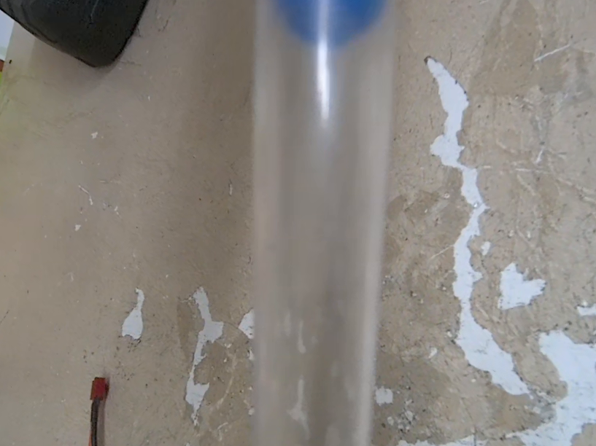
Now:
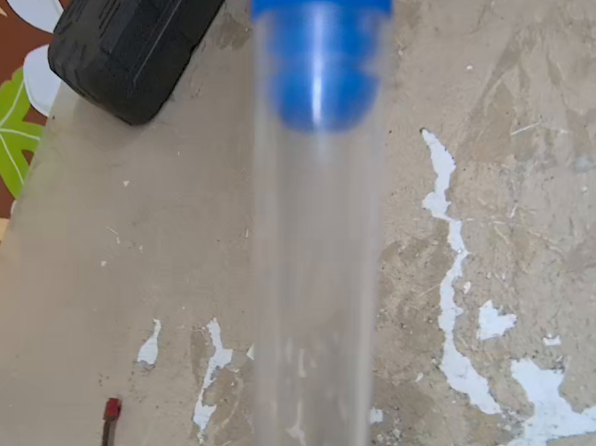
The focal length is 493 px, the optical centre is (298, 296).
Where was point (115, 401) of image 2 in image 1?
[102, 380]
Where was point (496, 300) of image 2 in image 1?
[520, 263]
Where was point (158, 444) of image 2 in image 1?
[150, 425]
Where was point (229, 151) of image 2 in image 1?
[205, 94]
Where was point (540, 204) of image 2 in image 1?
[572, 146]
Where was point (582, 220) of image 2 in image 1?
out of view
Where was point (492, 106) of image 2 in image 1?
[511, 25]
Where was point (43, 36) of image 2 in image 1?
out of view
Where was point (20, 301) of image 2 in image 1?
out of view
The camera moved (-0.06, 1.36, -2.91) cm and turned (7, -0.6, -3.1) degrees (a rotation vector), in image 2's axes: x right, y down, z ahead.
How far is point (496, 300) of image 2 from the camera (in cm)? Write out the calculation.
Match in image 1: (520, 263)
Lens distortion: small
With the camera's turn undone = (520, 263) rotated by (-7, 0.6, 3.1) degrees = (526, 336)
Parallax in y = 336 − 300 = 36 px
Pixels from centre = 336 − 296 = 40 px
Depth = (focal length × move down − pixels from centre × move ahead) ÷ parallax = (493 × 1.36 − 40 × (-2.91)) ÷ 36 = (670.48 − (-116.4)) ÷ 36 = 786.88 ÷ 36 = 21.9 cm
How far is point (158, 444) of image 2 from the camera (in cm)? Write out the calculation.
Match in image 1: (150, 425)
Lens distortion: small, but non-square pixels can throw off triangulation
Depth ≈ 30.1 cm
